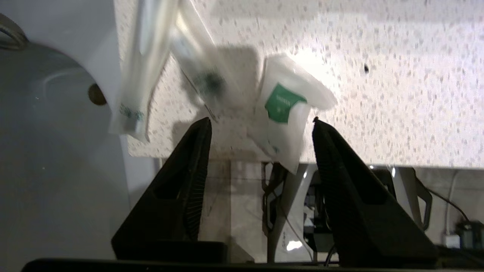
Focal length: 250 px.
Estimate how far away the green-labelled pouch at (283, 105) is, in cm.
19.9
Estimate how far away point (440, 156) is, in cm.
22.2
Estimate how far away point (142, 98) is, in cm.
22.0
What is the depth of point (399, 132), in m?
0.221
